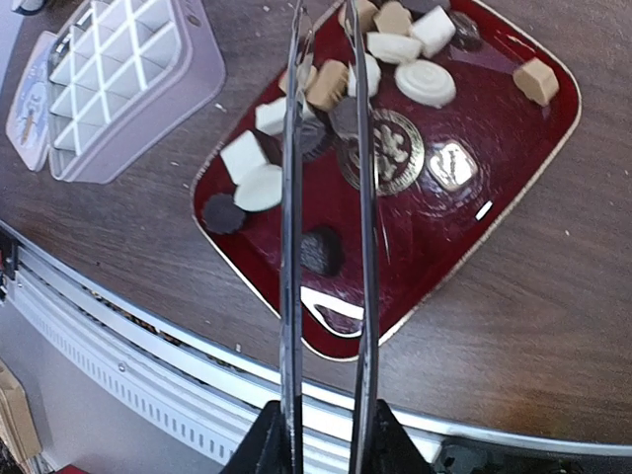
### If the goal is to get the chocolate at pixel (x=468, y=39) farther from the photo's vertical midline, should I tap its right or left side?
left

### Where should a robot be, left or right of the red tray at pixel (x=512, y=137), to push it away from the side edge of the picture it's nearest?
right

